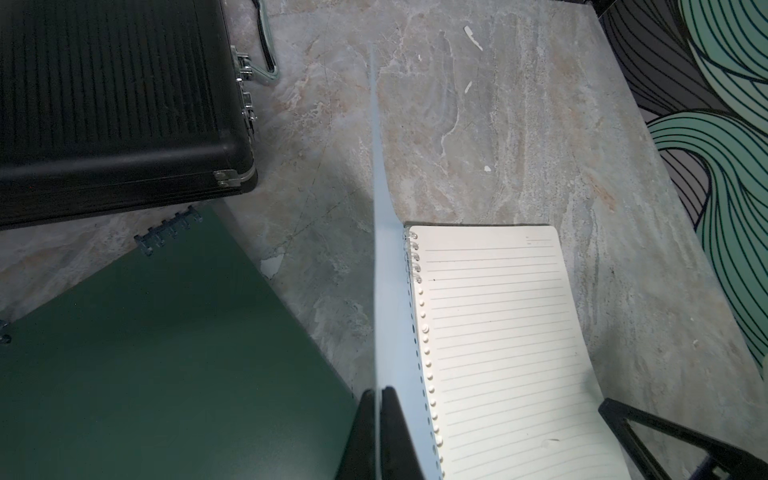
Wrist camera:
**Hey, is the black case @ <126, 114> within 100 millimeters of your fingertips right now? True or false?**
false

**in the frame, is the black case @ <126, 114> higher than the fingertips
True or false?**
true

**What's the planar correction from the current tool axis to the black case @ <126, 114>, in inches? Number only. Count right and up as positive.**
[-6.0, 3.2]

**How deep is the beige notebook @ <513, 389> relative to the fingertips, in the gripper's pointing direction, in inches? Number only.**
3.9

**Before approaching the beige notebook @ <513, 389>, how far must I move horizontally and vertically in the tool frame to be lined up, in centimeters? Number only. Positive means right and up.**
[12.1, -13.1]

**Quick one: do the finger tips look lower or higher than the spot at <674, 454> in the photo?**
higher

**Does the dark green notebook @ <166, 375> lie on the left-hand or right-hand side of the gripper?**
left

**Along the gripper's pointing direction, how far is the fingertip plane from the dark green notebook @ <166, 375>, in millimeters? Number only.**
61

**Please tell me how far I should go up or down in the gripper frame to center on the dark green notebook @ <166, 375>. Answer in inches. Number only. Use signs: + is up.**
-2.7

